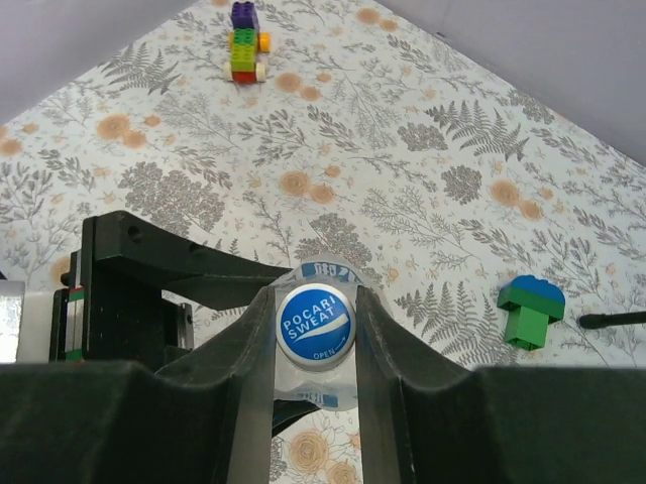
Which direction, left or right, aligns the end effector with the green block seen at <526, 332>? right
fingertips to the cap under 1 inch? yes
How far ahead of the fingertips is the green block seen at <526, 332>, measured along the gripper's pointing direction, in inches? 5.0 inches
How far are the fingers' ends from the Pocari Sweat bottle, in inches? 0.3 inches
